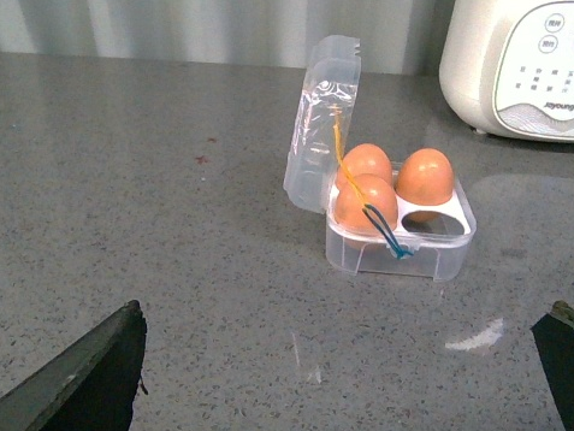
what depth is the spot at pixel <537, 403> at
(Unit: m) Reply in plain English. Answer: In camera coordinates, the spot at pixel <537, 403> has a depth of 0.238 metres.
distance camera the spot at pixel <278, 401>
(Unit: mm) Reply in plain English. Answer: From the viewpoint of this photo, the spot at pixel <278, 401> is 235 millimetres away.
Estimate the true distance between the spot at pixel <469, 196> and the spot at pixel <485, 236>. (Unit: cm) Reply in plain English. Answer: Straight-line distance, the spot at pixel <469, 196> to the spot at pixel <485, 236>: 6.5 centimetres.
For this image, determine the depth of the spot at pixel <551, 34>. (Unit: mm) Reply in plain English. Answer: The z-distance from the camera to the spot at pixel <551, 34> is 436 millimetres.
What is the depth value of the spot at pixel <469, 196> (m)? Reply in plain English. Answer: From the viewpoint of this photo, the spot at pixel <469, 196> is 0.424 metres away.
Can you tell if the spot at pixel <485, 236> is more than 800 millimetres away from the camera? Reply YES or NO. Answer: NO
